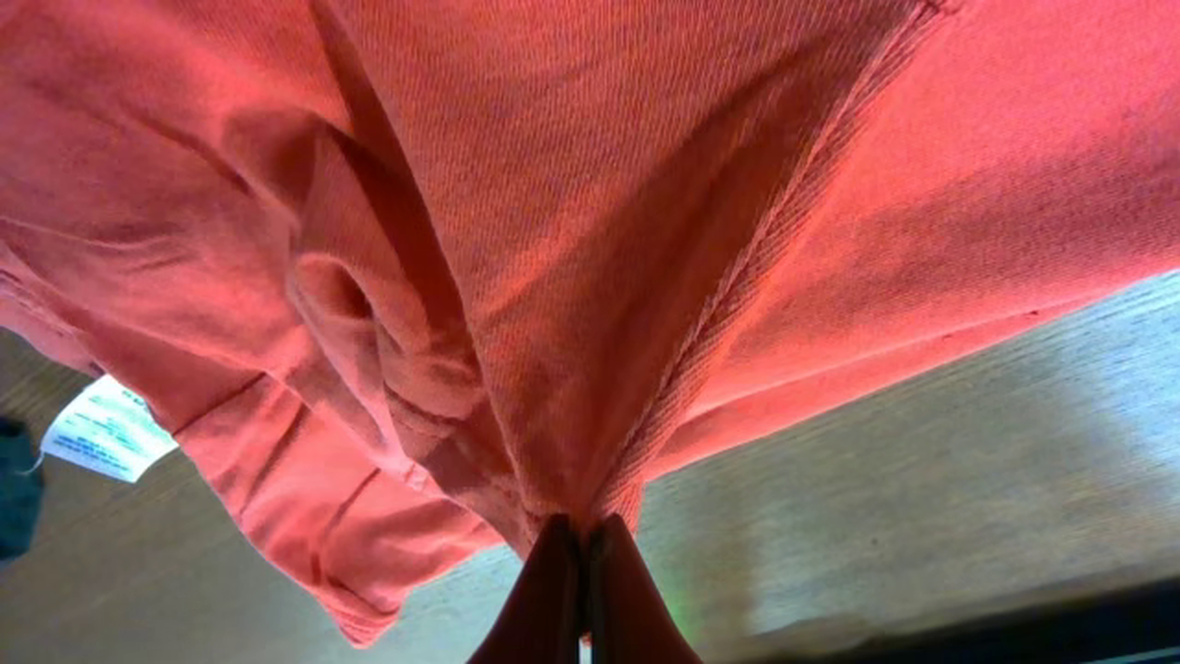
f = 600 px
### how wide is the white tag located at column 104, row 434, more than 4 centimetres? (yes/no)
no

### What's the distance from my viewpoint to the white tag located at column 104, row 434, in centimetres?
18.3

